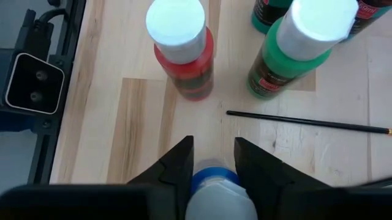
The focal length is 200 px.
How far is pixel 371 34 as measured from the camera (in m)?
0.178

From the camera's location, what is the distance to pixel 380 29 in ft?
0.583

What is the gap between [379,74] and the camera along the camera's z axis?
0.172 meters

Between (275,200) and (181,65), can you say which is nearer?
(275,200)

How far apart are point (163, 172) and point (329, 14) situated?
0.090 m

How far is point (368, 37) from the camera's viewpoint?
178mm

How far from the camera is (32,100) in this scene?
0.524 ft

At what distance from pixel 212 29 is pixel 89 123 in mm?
147

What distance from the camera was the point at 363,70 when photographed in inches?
6.83

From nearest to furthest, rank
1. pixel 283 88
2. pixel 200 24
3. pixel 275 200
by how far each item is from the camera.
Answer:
pixel 275 200
pixel 200 24
pixel 283 88

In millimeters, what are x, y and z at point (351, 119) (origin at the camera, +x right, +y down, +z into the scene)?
(132, 7, 168)

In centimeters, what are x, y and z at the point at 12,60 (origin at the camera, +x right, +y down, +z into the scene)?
(-13.4, -3.7, 14.4)

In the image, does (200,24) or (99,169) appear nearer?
(200,24)

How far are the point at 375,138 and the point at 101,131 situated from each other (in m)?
0.238

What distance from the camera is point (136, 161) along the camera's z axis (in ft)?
0.584

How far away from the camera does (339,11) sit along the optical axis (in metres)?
0.080

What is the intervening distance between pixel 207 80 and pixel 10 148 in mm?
203
